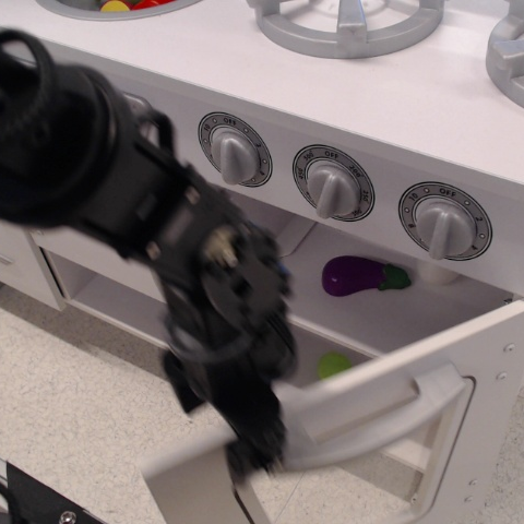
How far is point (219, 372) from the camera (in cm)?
30.3
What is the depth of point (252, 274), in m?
0.26
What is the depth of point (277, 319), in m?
0.31
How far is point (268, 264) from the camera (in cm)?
28.3
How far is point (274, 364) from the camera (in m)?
0.33
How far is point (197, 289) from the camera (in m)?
0.27
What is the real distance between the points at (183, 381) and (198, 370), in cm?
5.8
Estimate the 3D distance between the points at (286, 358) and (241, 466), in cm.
5.6
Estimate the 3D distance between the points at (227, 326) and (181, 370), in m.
0.09
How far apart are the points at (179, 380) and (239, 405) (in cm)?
5.5
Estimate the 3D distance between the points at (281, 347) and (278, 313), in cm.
2.8
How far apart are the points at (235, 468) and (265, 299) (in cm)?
10.8
